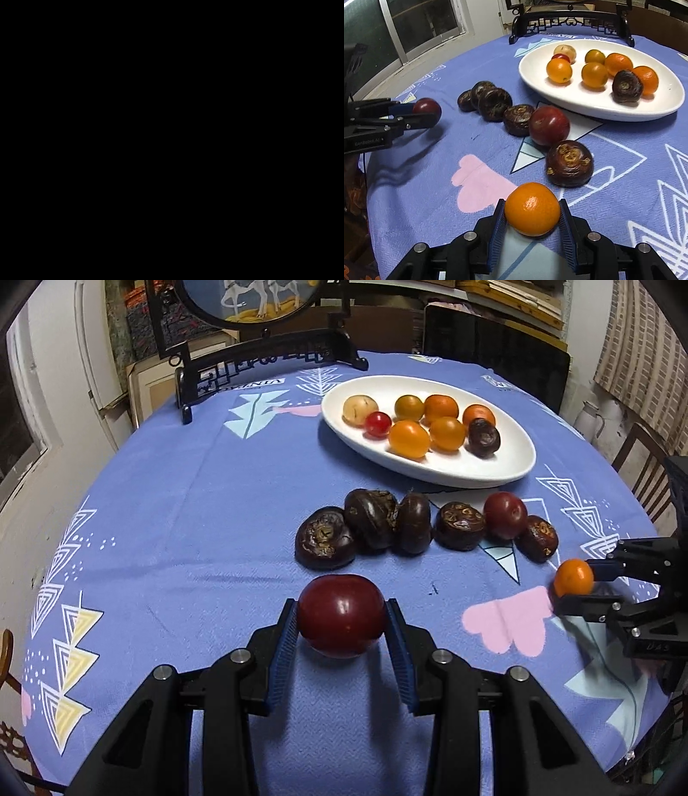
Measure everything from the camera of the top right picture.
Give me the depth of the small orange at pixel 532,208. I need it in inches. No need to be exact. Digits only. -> 4
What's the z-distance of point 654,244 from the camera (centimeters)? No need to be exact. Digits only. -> 8
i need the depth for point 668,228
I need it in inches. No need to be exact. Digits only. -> 3
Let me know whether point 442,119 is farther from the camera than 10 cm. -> yes
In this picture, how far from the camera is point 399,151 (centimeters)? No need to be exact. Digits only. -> 22
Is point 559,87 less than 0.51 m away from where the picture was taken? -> yes
